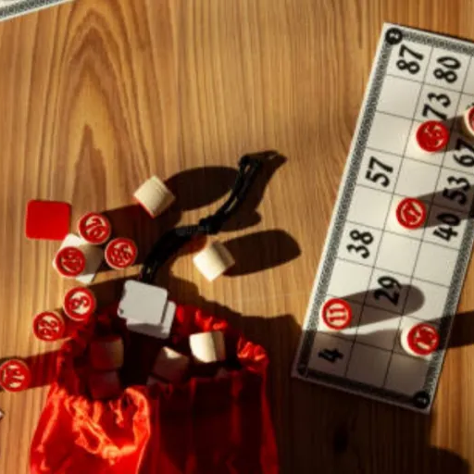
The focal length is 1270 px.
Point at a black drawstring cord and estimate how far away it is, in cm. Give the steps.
Position in the image: (205, 224)
Edge pixels: (139, 279), (260, 165)
Apparent size = sqrt((260 - 139)**2 + (279 - 165)**2) = 166 px
Real size ~ 9.2 cm
Depth = focal length * real size / apparent size = 1270 * 9.2 / 166 = 70.4 cm
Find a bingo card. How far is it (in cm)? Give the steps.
Position in the image: (406, 218)
Edge pixels: (361, 393), (455, 38)
Apparent size = sqrt((455 - 361)**2 + (393 - 38)**2) = 367 px
Real size ~ 20.3 cm
Depth = focal length * real size / apparent size = 1270 * 20.3 / 367 = 70.2 cm
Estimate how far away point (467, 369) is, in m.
0.700
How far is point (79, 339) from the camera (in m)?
0.693
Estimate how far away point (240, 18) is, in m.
0.712
